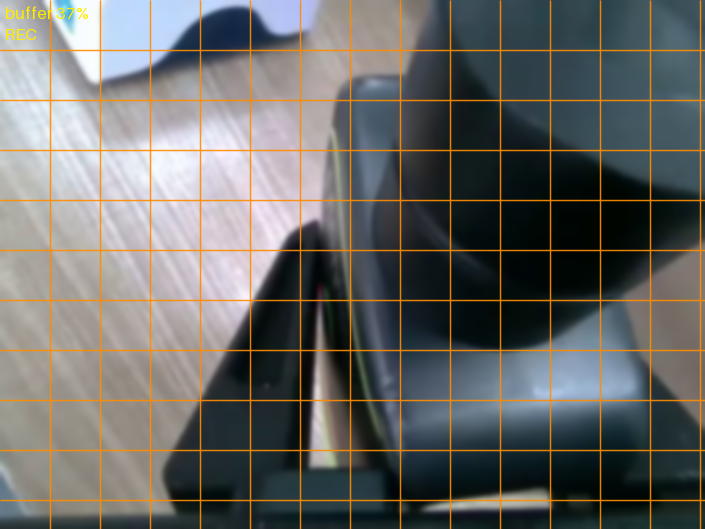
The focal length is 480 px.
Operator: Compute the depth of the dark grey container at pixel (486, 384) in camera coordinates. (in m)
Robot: 0.067 m.
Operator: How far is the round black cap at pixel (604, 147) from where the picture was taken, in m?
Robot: 0.038 m.
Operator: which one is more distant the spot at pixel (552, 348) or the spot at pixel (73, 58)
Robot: The spot at pixel (73, 58).
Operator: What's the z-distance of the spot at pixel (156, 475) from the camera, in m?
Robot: 0.186 m.
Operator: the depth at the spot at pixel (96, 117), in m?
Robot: 0.211 m.
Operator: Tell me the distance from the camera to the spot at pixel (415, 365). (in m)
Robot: 0.068 m.
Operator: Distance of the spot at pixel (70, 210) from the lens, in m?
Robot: 0.198 m.
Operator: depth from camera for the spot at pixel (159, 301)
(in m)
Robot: 0.203 m.
